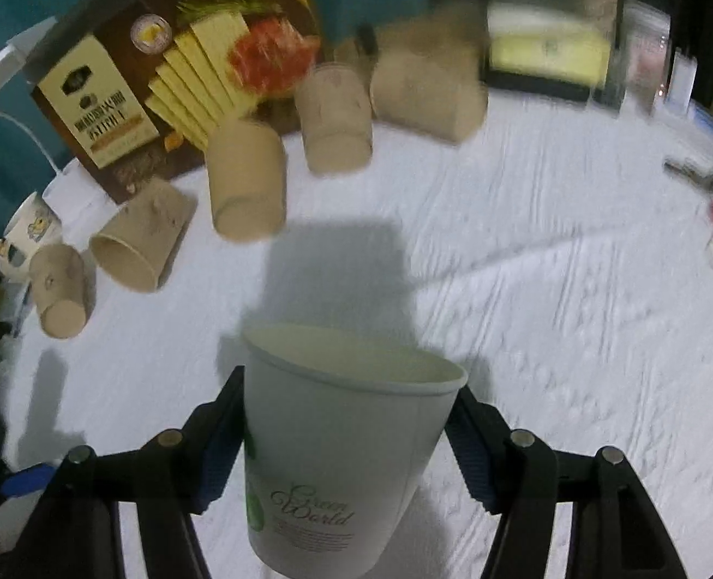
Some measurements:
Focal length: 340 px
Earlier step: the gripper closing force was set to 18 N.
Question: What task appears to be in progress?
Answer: The gripper appears to be picking up or moving a paper cup.

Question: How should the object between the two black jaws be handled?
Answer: It should be gripped lightly so that its thin sides are not crushed.

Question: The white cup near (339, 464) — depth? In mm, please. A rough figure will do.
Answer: 73 millimeters

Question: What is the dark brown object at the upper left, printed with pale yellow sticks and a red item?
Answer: A food package box

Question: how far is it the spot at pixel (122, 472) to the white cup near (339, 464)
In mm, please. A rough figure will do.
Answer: 56 millimeters

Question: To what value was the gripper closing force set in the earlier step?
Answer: The gripper closing force was set to 18 N.

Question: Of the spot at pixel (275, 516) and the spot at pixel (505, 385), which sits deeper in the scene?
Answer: the spot at pixel (505, 385)

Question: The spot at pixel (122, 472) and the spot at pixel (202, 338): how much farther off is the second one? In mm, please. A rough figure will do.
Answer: 161 millimeters

